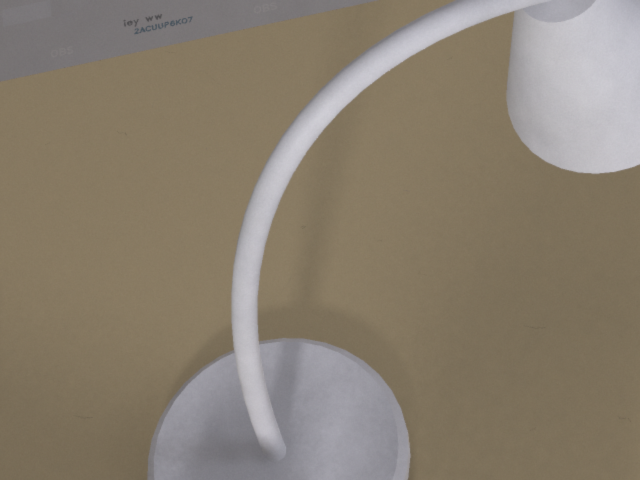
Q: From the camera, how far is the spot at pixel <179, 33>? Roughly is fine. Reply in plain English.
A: 232 cm from the camera.
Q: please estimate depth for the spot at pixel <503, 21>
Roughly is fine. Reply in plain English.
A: Roughly 108 cm from the viewpoint.
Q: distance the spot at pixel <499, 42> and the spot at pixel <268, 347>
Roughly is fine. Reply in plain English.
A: About 27 cm apart.
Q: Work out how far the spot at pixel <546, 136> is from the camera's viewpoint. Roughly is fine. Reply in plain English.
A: Maybe 78 cm.
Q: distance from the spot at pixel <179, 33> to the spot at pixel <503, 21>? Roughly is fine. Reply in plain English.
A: Just about 129 cm.
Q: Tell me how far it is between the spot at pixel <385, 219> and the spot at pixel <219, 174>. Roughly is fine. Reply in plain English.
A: My estimate is 12 cm.
